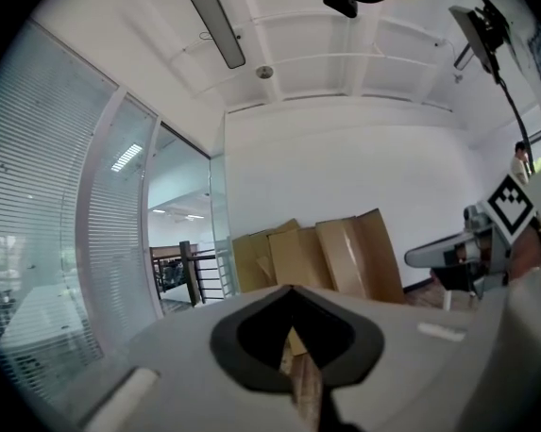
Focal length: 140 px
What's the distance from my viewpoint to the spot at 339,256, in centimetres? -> Approx. 119.0 centimetres.
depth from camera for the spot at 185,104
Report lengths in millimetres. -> Approx. 1226 millimetres.
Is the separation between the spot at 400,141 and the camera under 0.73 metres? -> Nope.
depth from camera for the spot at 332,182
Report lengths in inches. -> Approx. 61.2 inches.
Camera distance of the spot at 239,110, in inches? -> Approx. 85.0 inches.
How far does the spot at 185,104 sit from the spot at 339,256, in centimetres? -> Approx. 226.9 centimetres.
